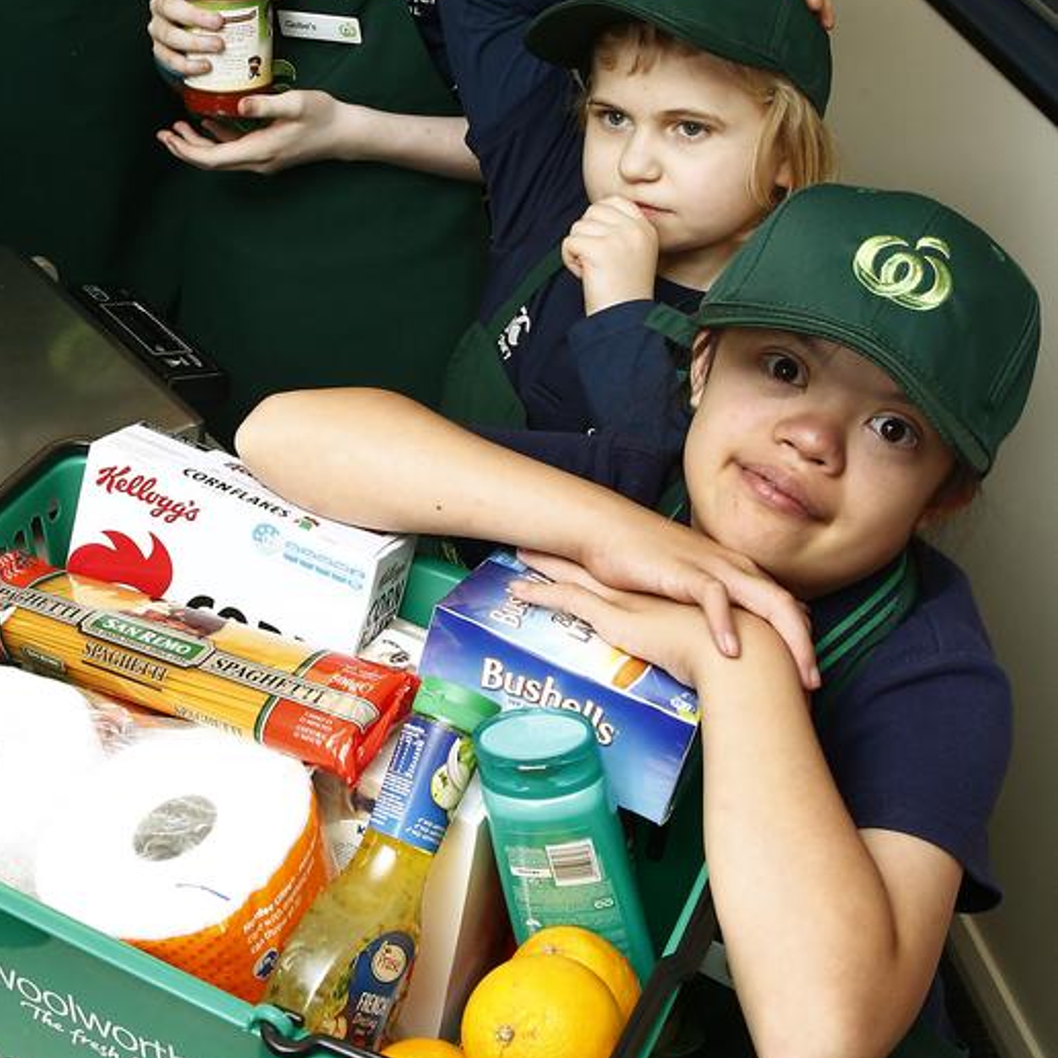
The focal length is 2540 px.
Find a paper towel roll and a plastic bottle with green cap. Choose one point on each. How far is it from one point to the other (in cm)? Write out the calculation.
Paper towel roll: pixel (189, 851), depth ≈ 126.8 cm
Plastic bottle with green cap: pixel (382, 880), depth ≈ 127.0 cm
Difference across the image ≈ 9.7 cm
Depth difference = 127.0 − 126.8 = 0.2 cm
Distance = √(difference across the image² + depth difference²) = √(9.7² + 0.2²) = 9.7 cm
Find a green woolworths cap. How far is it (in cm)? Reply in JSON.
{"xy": [894, 304], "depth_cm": 141.0}
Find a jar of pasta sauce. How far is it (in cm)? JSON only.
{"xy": [240, 15], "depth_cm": 196.7}
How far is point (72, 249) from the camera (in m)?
2.494
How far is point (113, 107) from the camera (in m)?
2.436
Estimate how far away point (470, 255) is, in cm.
226.2
